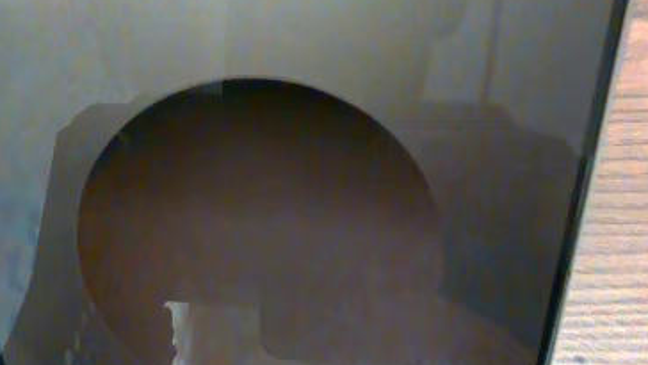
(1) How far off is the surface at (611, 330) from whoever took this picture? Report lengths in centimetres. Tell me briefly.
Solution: 14.9 cm or so.
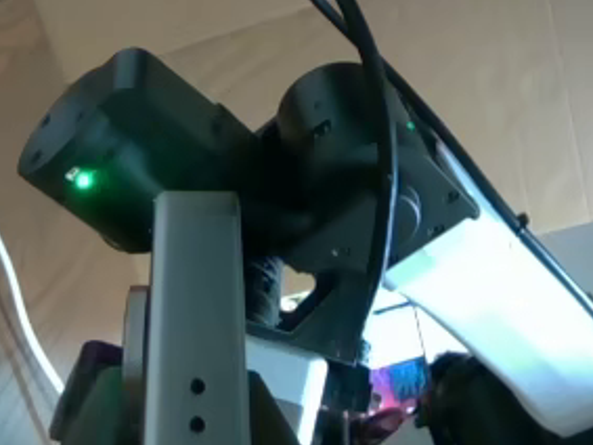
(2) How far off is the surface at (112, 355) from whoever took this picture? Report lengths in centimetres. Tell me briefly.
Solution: 23.1 cm or so.
